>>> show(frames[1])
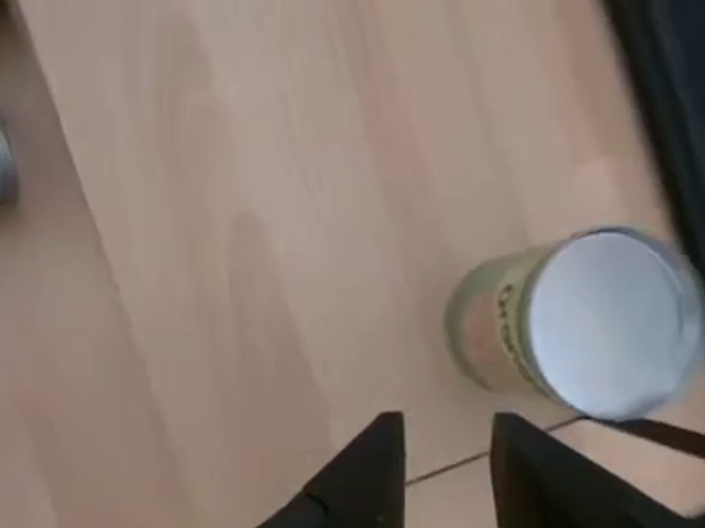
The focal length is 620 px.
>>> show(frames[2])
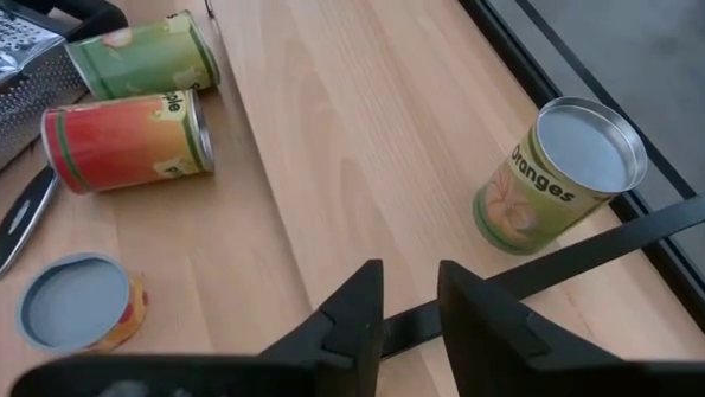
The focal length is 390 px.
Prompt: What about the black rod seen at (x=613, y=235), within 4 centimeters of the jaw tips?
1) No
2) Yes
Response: 1

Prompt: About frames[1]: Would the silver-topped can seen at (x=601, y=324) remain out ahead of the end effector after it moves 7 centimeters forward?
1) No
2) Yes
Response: 2

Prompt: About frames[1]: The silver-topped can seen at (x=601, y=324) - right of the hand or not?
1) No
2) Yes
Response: 2

